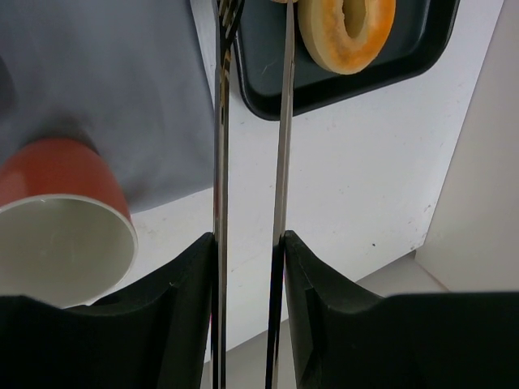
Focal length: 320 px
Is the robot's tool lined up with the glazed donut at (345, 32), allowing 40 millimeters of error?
no
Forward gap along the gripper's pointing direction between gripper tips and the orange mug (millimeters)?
~40 millimeters
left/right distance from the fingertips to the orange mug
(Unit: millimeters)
127 millimeters left
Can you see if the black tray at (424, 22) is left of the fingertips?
no
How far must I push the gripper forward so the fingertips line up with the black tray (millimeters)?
~271 millimeters
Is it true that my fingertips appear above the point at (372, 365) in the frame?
yes
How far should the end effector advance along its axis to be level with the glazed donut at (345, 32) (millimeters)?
~183 millimeters
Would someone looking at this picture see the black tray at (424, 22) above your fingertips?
yes
